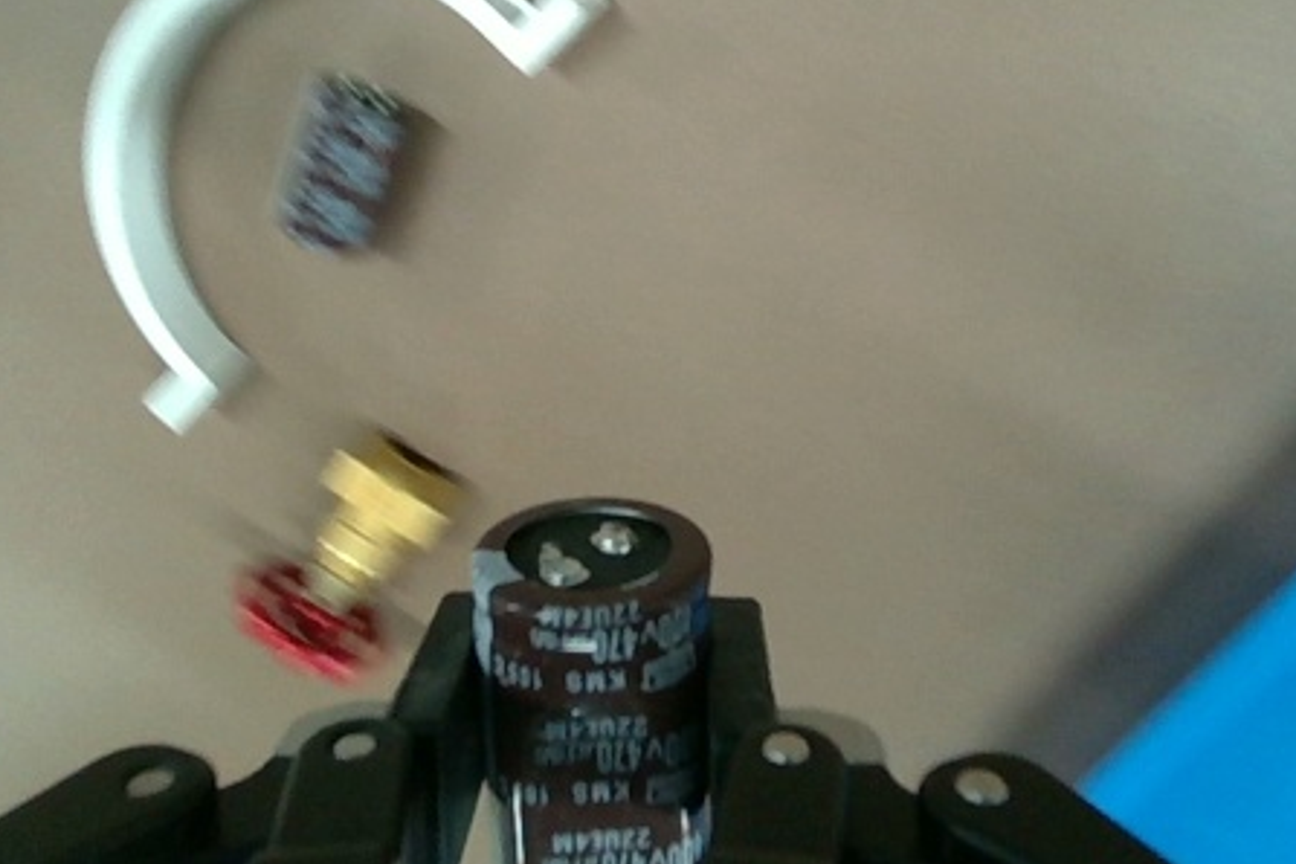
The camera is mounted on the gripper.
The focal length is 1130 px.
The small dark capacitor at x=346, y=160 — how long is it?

Around 5.0 centimetres, longest side.

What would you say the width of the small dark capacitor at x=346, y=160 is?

About 3.0 centimetres, judging by the image.

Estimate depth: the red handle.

Close to 36.8 centimetres.

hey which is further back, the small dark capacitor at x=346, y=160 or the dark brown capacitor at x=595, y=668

That's the small dark capacitor.

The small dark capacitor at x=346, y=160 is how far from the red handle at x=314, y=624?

Roughly 15.5 centimetres in a straight line.

